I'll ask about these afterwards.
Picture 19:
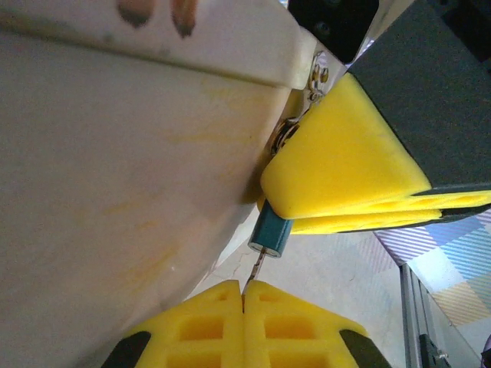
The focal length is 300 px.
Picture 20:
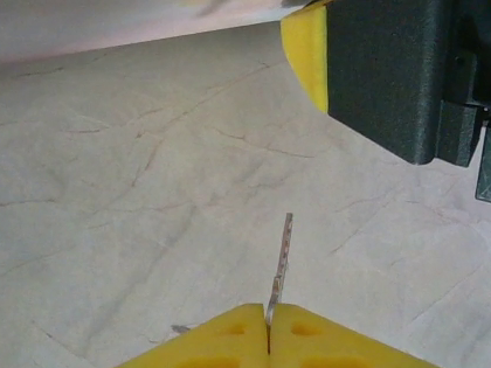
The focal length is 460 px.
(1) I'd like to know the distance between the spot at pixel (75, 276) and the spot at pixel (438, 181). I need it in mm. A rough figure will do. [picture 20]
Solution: 244
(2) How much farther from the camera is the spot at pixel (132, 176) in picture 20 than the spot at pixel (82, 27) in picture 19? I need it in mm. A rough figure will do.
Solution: 141
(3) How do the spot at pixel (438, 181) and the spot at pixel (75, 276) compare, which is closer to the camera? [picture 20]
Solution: spot at pixel (75, 276)
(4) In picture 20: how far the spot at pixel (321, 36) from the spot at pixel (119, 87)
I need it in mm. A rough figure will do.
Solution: 76
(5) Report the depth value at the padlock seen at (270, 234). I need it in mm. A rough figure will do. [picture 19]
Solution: 86
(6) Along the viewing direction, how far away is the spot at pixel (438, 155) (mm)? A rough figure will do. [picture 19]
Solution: 69
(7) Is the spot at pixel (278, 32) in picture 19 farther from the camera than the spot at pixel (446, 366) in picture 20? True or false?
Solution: false
